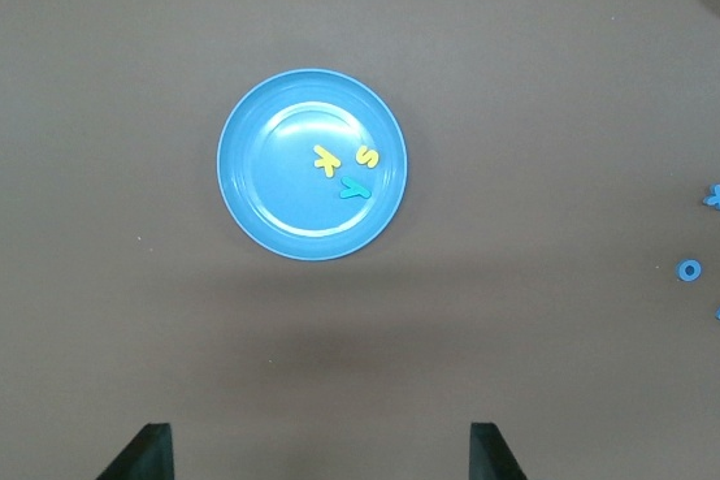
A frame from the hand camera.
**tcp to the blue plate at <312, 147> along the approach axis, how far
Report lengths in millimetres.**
385 mm forward.

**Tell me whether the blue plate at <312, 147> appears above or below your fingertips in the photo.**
The blue plate at <312, 147> appears above the fingertips in the photo.

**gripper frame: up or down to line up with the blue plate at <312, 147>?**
In the tool frame, the vertical direction toward the blue plate at <312, 147> is up.

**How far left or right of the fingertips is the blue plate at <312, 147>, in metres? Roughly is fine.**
Roughly 0.04 m to the left for the blue plate at <312, 147>.

